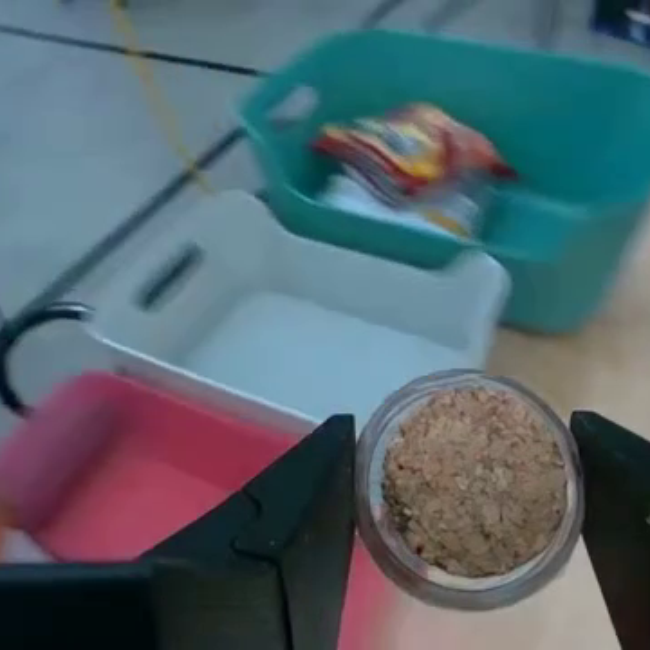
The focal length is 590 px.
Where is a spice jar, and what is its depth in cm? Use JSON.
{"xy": [464, 587], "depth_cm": 8.5}
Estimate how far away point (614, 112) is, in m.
0.422
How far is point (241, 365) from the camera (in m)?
0.377
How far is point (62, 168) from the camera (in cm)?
211.0
